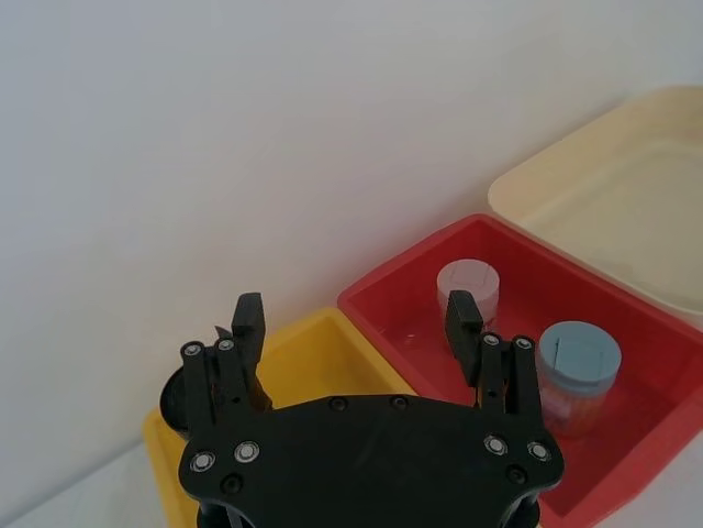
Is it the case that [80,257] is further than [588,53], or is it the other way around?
[588,53]

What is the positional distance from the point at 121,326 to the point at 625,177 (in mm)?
592

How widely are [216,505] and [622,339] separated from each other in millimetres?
339

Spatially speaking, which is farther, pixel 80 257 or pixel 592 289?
pixel 592 289

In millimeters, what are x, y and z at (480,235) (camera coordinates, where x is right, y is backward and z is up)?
(130, -442, 22)

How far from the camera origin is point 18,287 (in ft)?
0.923

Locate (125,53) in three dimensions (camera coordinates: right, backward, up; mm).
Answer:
(-139, -262, 124)

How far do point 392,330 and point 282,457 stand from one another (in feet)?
1.095

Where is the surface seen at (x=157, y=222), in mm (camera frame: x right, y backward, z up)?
(-143, -314, 25)

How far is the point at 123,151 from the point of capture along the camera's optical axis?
28.3 centimetres

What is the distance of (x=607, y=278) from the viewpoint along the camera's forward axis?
0.352m

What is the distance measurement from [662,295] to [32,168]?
52.3 centimetres

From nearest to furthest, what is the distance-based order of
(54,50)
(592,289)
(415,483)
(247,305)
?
(415,483), (247,305), (54,50), (592,289)

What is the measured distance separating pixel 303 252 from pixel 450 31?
0.239 metres

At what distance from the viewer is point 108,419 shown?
1.199 ft

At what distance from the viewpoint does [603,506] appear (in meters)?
0.232

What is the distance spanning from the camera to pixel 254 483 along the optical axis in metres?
0.095

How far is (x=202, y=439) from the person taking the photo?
106mm

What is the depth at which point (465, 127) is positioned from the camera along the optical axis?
44.1cm

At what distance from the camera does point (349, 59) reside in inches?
13.47

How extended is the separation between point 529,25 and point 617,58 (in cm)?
18.6

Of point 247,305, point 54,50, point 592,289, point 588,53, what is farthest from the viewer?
point 588,53

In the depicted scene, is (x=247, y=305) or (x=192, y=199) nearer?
(x=247, y=305)
